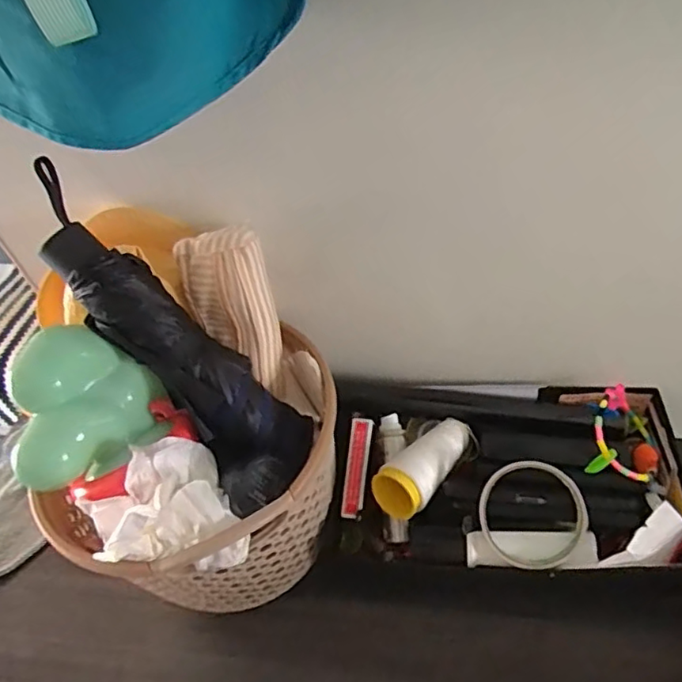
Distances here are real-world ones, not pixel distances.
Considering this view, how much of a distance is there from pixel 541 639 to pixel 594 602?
0.187ft

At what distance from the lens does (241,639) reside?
0.54m

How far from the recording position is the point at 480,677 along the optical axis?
48.3 centimetres

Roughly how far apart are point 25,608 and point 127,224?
402 mm

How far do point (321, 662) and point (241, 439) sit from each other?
0.23m

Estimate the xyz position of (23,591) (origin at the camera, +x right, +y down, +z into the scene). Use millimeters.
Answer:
(-331, 260, 629)

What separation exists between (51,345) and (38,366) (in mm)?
18

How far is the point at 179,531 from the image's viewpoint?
1.314 feet

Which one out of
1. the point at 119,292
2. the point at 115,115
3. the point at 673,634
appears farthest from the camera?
the point at 673,634

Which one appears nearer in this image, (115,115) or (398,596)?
(115,115)

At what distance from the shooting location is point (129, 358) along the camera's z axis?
46.1 cm

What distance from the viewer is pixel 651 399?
54.9cm

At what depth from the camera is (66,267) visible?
0.42 metres

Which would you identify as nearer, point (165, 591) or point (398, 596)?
point (165, 591)

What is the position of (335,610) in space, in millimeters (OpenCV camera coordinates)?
(-5, 249, 544)

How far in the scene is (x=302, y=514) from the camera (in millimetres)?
466

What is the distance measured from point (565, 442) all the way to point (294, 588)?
0.952ft

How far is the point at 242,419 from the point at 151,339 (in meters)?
0.09

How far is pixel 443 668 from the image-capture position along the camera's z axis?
495mm

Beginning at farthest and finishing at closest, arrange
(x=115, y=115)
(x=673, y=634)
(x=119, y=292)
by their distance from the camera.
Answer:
(x=673, y=634) → (x=119, y=292) → (x=115, y=115)

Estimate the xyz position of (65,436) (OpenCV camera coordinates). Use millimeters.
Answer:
(-198, 68, 426)

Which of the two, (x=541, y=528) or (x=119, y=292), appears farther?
(x=541, y=528)

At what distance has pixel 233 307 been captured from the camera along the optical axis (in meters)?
0.46
